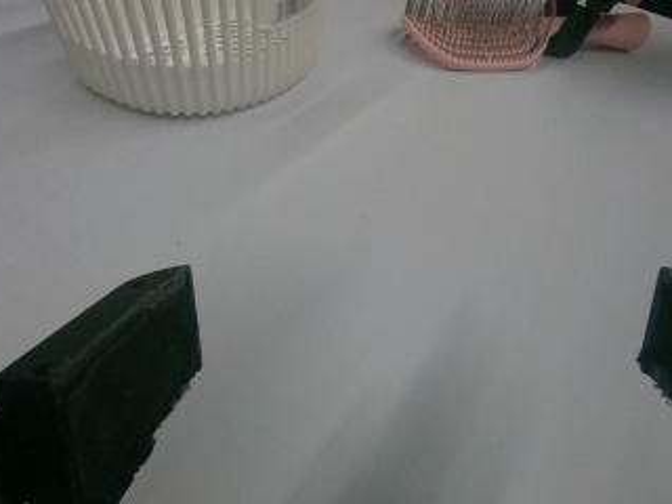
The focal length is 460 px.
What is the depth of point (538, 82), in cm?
33.9
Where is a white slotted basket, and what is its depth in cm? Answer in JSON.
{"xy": [177, 57], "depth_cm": 21.7}
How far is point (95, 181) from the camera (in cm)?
20.9
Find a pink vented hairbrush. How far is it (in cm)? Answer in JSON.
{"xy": [479, 36], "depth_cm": 35.0}
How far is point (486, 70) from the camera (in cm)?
33.7
